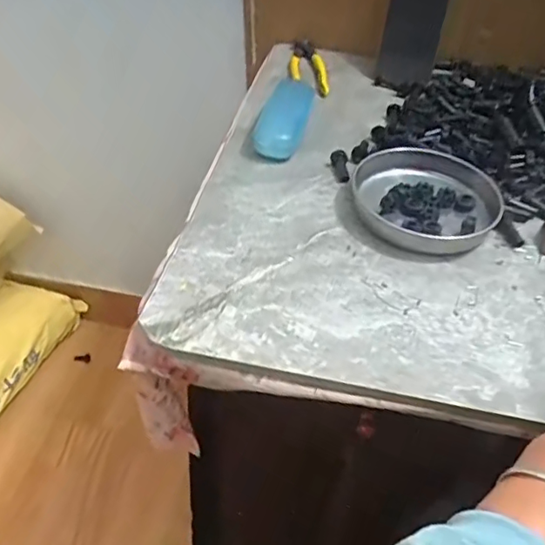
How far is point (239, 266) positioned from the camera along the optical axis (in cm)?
48.0

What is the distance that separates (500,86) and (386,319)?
1.590 ft

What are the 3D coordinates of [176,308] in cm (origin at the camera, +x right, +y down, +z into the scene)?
(-7.6, 2.8, 43.8)

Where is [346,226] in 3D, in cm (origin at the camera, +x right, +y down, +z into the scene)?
(7.0, -4.3, 52.9)

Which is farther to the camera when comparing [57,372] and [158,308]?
[57,372]

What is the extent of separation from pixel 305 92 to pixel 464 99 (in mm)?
220

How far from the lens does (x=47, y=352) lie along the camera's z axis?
1.344 meters

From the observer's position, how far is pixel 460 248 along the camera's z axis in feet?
1.663

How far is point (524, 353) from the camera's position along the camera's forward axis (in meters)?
0.432

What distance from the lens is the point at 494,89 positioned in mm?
772

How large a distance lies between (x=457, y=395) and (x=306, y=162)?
1.042 ft

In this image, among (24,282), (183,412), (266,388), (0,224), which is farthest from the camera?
(24,282)

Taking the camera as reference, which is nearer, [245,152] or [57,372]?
[245,152]

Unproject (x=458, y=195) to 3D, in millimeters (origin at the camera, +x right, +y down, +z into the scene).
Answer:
(193, -80, 580)

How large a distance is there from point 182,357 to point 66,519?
34.54 inches

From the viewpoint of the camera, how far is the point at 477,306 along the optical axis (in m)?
0.465

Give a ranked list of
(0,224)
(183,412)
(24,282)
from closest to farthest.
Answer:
(183,412), (0,224), (24,282)

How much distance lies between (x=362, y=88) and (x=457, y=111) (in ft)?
0.529

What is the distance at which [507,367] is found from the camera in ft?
1.376

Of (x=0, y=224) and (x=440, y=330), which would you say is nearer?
(x=440, y=330)

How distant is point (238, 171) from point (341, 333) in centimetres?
23.6

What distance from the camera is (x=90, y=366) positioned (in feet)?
4.604

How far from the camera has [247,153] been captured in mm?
612
